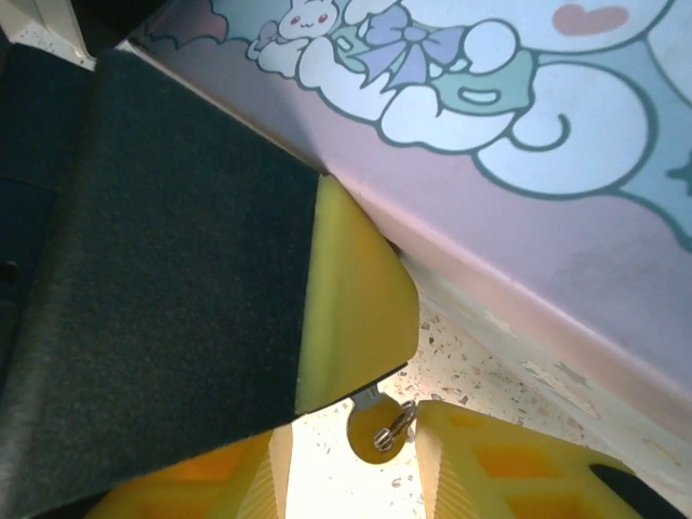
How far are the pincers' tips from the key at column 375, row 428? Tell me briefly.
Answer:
0.6 centimeters away.
